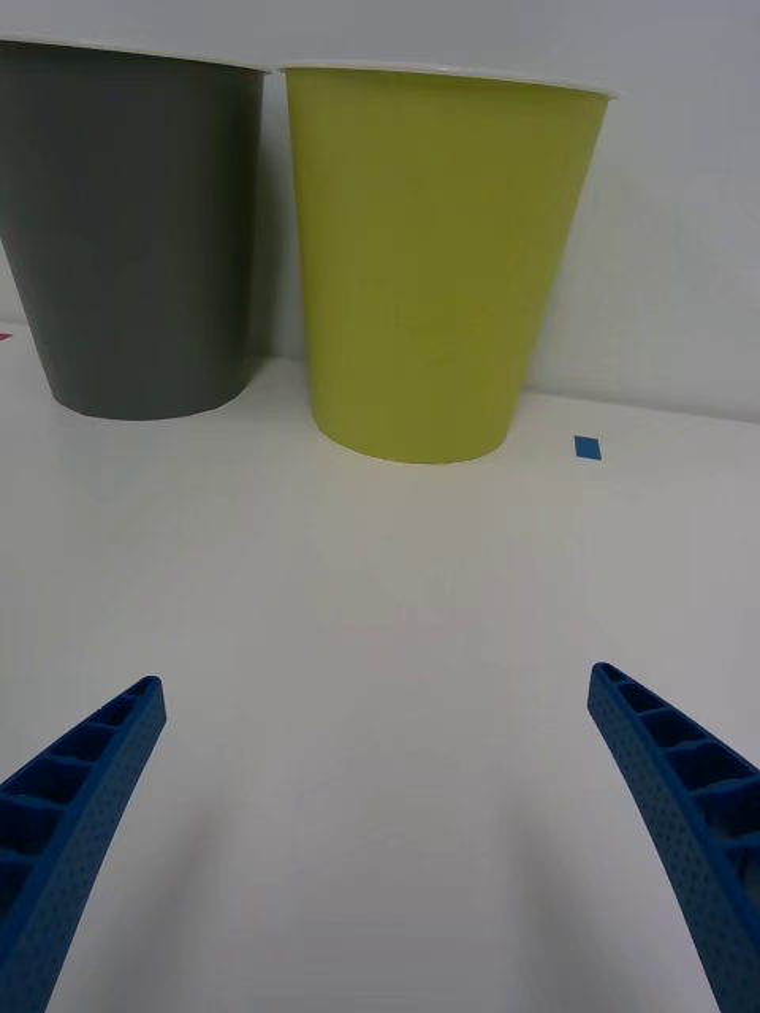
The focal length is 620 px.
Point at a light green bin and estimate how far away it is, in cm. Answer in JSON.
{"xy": [429, 268], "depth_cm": 35.8}
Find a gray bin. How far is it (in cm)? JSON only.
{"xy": [133, 238], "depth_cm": 38.8}
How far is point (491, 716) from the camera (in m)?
0.259
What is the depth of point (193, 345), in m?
0.449
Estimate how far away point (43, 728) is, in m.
0.238
